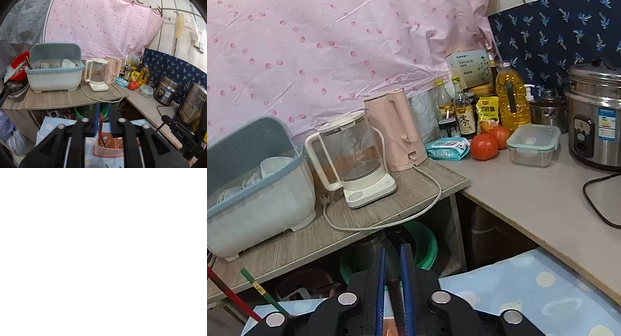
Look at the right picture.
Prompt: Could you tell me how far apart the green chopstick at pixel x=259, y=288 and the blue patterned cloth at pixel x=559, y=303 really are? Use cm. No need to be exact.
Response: 42 cm

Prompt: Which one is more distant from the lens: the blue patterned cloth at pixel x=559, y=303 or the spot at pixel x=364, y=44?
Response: the spot at pixel x=364, y=44

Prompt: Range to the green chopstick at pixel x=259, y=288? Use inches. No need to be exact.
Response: 8 in

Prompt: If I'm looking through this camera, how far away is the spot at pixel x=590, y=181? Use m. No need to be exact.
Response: 0.45 m

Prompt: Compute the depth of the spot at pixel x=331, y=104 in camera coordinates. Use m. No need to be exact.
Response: 0.75 m

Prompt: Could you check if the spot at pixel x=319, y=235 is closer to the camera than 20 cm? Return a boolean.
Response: false

